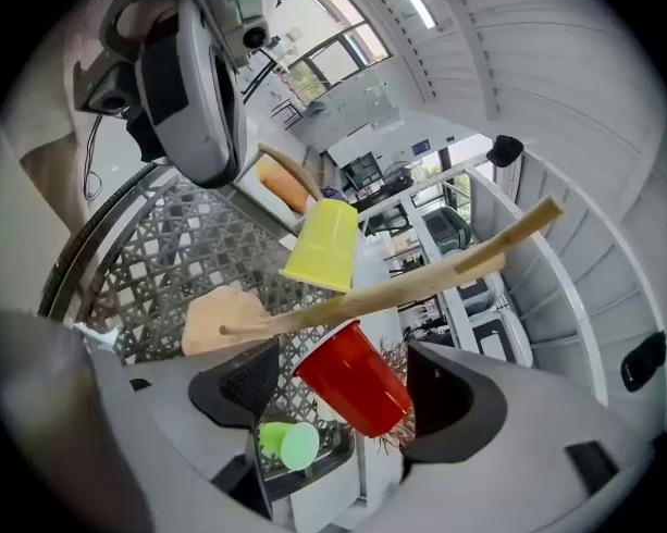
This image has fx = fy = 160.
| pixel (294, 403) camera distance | 10.9 inches |
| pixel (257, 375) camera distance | 2.5 inches |
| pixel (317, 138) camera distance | 114.6 inches |
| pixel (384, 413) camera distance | 3.5 inches |
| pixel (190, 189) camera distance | 10.0 inches |
